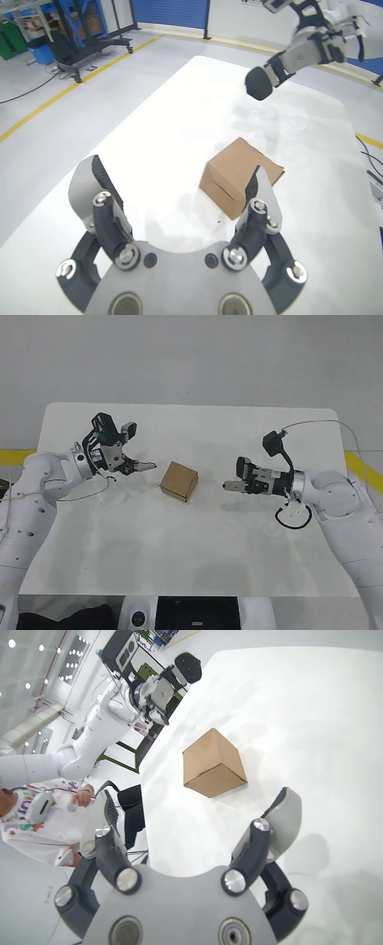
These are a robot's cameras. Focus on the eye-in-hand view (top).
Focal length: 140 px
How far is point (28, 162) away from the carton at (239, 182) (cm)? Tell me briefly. It comes to 146 cm.
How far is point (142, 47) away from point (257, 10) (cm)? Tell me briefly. It comes to 186 cm.
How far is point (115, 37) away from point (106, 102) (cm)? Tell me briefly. It comes to 213 cm.
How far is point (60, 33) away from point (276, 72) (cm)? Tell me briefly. It comes to 234 cm.
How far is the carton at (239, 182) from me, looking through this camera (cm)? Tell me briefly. 19 cm or so.
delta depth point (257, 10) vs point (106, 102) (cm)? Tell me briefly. That's about 57 cm.
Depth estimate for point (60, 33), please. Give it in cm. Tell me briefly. Roughly 144 cm.
